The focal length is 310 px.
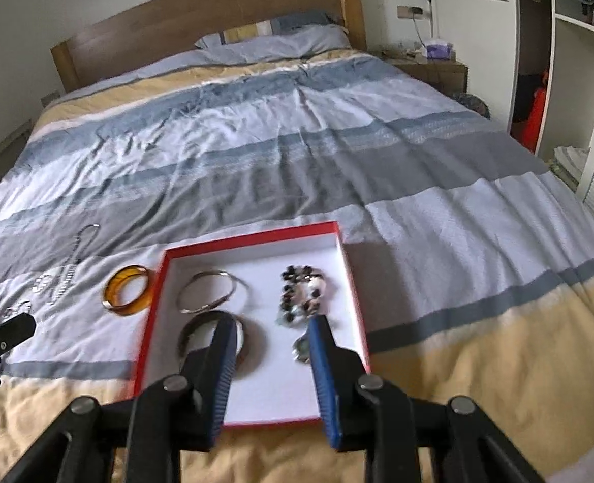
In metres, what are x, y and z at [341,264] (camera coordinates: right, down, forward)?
(0.049, 0.025, 0.342)

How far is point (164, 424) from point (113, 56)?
200.1 centimetres

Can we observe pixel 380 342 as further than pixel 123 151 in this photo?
No

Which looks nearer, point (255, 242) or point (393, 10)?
point (255, 242)

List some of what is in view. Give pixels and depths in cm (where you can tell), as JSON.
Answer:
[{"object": "amber bangle", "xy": [127, 291]}, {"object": "thin silver bangle", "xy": [214, 291]}, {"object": "striped bed cover", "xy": [455, 231], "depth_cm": 34.7}, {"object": "chain", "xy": [74, 264]}, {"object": "bead bracelet", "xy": [303, 290]}, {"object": "dark bangle", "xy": [208, 317]}]

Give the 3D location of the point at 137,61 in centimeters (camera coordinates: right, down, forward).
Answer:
(-89.3, -104.6, 140.3)

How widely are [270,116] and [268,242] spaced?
1.535 feet

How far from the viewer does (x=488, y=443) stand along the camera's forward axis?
5.4cm

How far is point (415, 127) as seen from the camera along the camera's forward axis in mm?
564

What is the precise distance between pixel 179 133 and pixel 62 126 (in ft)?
2.85

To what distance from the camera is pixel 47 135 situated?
1035 mm

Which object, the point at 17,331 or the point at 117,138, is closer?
the point at 17,331

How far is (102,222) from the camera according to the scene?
0.48m

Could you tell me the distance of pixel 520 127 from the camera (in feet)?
4.00

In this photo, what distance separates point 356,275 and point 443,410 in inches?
10.28

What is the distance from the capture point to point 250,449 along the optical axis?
214mm

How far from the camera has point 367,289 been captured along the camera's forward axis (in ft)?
1.04

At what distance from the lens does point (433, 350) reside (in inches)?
9.96
